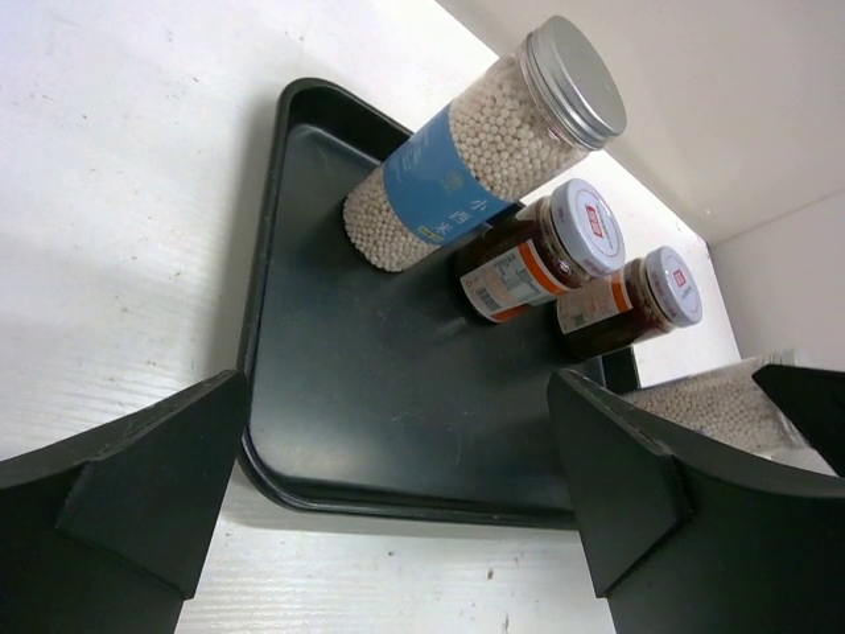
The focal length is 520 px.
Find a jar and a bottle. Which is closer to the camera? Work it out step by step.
Jar: at (544, 106), depth ≈ 21.1 cm
Bottle: at (650, 297), depth ≈ 36.2 cm
Depths: 21.1 < 36.2
Closer: jar
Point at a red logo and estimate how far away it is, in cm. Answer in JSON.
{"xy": [590, 210], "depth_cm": 30.7}
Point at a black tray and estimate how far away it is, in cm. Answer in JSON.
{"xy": [400, 406], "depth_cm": 28.4}
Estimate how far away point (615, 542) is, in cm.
10.3
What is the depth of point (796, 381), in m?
0.26
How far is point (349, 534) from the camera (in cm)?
23.8
